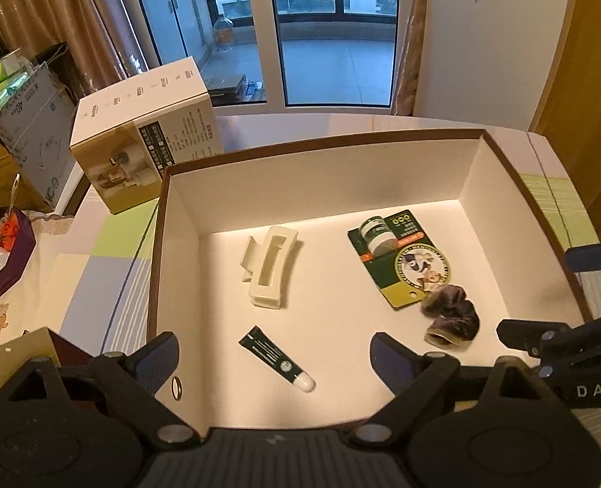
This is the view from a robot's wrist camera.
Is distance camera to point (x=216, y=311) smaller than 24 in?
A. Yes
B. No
A
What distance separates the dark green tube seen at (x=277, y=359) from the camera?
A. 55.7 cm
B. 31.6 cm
B
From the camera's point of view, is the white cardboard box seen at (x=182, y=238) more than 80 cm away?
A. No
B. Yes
A
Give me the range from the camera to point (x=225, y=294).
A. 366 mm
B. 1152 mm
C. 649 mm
A
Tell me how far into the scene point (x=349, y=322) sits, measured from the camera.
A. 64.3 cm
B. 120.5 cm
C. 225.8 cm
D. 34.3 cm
D
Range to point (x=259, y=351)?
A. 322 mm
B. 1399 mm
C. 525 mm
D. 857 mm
A
